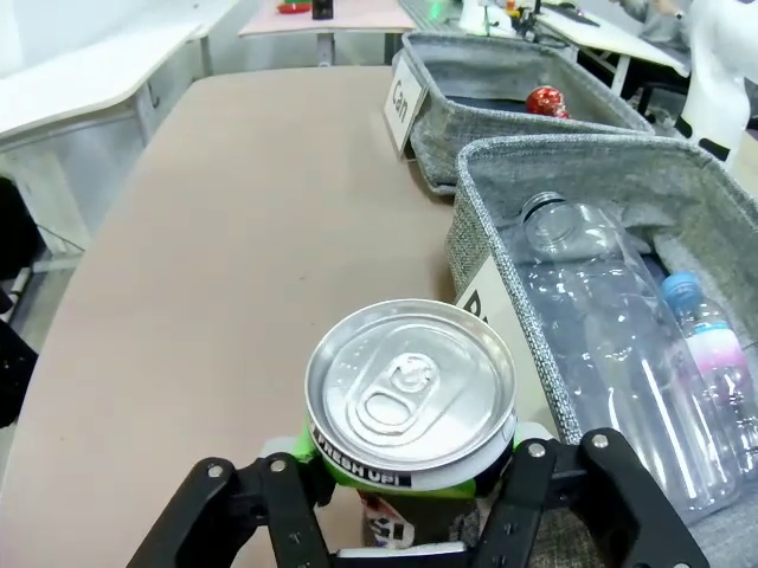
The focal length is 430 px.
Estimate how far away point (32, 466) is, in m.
0.190
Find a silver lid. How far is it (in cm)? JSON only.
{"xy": [411, 381], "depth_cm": 11.3}
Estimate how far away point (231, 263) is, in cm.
31.6
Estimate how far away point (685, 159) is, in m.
0.274
